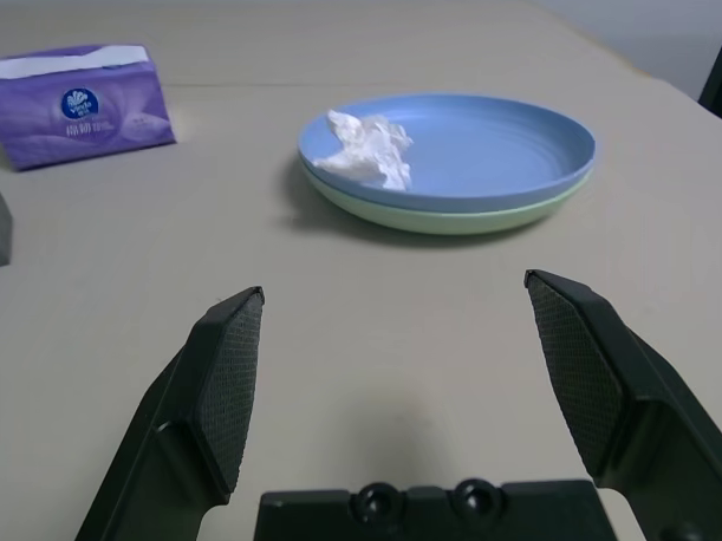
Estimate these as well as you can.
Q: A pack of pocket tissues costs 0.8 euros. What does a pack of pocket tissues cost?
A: 0.8 euros
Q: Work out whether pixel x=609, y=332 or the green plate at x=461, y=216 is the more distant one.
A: green plate at x=461, y=216
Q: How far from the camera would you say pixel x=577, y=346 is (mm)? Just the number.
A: 98
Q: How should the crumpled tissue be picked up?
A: Pinch it gently from above and lift it straight up, so the plate beneath it isn't dragged along.
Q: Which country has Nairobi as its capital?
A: Kenya
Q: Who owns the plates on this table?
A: The photo doesn't show who owns them, so I can't tell.
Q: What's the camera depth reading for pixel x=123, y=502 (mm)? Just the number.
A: 67
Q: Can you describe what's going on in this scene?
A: A blue plate is stacked on a green one on a pale tabletop, with a crumpled white tissue resting on the left side of the blue plate. A purple tissue pack sits at the upper left, and a grey object is partly visible at the left edge. Two dark gripper fingers reach into view from the bottom.
